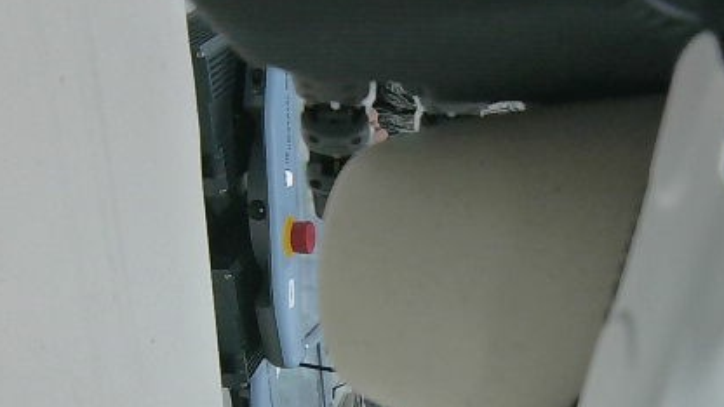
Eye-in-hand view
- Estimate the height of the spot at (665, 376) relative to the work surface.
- approximately 26.2 cm
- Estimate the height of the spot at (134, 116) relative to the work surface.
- approximately 0.0 cm
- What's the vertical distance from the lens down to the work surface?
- approximately 25.0 cm
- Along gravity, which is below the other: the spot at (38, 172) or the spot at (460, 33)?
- the spot at (38, 172)
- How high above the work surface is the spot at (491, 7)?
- approximately 24.2 cm
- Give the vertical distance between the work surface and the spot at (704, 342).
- approximately 26.6 cm
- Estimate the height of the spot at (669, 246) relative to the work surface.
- approximately 26.1 cm
